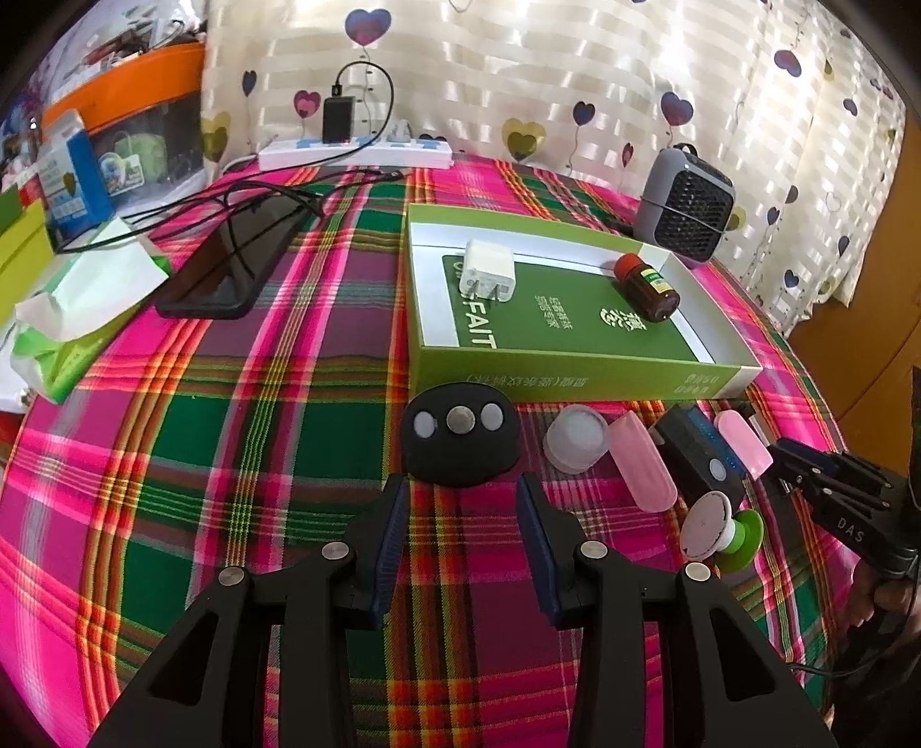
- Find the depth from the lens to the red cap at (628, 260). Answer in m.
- Estimated at 0.244 meters.
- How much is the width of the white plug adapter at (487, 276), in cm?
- Somewhere near 3.2 centimeters.
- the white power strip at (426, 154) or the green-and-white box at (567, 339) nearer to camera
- The nearer one is the green-and-white box.
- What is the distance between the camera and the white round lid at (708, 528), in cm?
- The camera is 11.8 centimeters from the white round lid at (708, 528).
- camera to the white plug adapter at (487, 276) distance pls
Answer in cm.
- Looks like 20.3 centimeters.
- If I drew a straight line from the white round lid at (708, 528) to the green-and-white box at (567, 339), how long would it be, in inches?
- It's about 5.2 inches.
